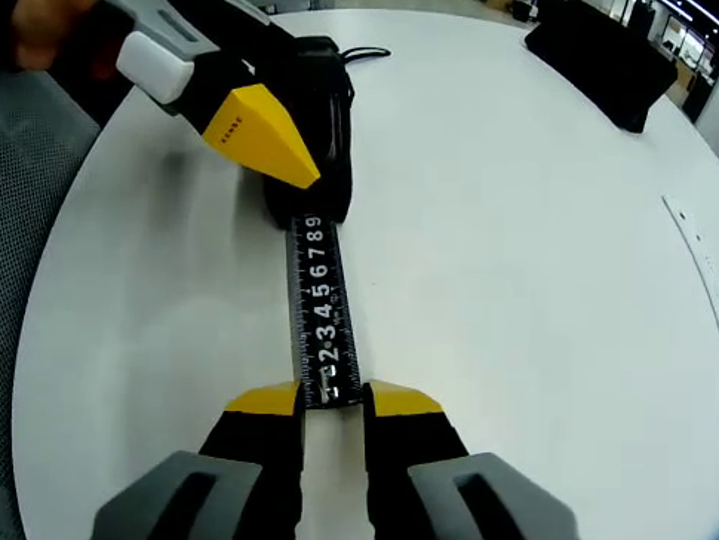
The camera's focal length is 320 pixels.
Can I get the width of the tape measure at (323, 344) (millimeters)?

about 25 millimeters

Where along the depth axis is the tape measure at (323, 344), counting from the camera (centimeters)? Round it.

about 12 centimeters

